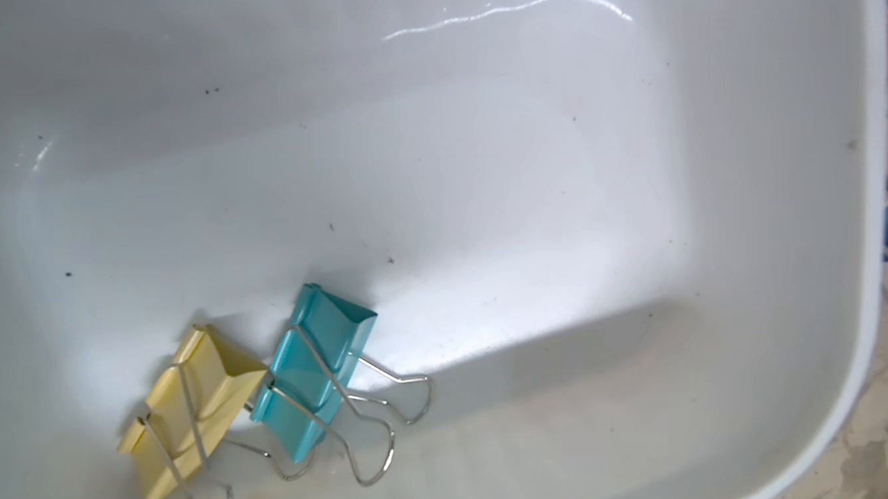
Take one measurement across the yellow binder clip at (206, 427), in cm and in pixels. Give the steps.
Actual size ≈ 5.3 cm
Opposite edges: (164, 497), (251, 356)
Size in pixels = √((251 - 164)² + (497 - 356)²) = 166 px
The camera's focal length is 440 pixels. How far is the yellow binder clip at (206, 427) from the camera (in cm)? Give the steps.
Depth = focal length × actual size / size in pixels = 440 × 5.3 / 166 = 14.0 cm
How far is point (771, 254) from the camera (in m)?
0.136
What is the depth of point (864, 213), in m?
0.109
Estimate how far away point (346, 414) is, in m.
0.165
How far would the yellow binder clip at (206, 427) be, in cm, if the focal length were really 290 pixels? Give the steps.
Depth = focal length × actual size / size in pixels = 290 × 5.3 / 166 = 9.3 cm
